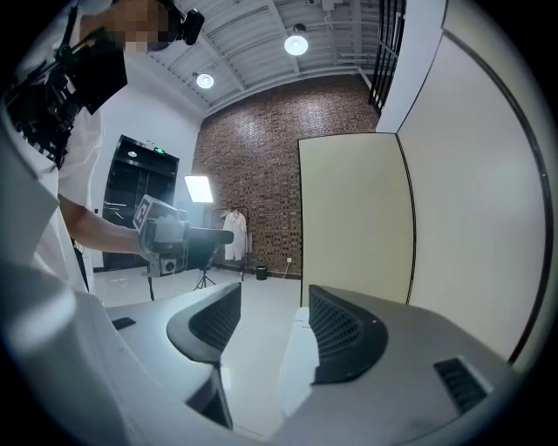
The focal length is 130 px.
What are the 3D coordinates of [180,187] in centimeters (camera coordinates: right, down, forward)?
(-299.3, -109.1, 358.4)

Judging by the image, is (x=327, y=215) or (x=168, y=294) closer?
(x=327, y=215)

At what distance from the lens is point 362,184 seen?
2.777 feet

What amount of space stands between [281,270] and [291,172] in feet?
6.59

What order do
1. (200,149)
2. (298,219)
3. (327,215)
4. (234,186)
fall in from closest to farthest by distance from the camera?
(327,215), (298,219), (234,186), (200,149)

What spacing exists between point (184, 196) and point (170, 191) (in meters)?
0.48

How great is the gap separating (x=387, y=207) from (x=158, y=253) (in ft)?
3.88

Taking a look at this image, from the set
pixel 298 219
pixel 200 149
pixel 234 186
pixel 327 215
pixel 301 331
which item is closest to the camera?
pixel 301 331

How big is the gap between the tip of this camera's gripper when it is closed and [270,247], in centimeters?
262.3

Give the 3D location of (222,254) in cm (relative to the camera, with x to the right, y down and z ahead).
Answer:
(-128.4, 79.5, 303.2)

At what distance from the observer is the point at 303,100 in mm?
2599

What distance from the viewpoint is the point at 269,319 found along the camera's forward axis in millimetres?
1257

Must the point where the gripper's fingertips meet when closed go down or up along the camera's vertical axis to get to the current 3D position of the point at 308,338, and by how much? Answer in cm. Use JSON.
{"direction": "down", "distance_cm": 48.2}

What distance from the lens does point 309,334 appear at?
501 mm

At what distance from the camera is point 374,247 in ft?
2.62

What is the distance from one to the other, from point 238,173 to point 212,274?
2.46 m

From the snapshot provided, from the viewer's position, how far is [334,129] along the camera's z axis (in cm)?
232.3

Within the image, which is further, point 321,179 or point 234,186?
point 234,186

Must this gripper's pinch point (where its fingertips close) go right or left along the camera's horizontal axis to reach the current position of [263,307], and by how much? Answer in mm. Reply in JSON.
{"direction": "left", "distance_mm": 144}

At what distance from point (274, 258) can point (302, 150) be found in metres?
2.13

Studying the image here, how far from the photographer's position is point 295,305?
153.5cm

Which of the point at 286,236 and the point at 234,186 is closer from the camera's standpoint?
the point at 286,236

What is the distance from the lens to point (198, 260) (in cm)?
23.9

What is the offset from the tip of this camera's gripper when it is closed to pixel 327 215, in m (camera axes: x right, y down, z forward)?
(0.386, -0.101, 0.822)

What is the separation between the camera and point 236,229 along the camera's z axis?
270.4cm

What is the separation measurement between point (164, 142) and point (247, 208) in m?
3.33

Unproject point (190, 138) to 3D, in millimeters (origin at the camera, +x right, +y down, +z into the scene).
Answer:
(-2968, -2941, 3671)
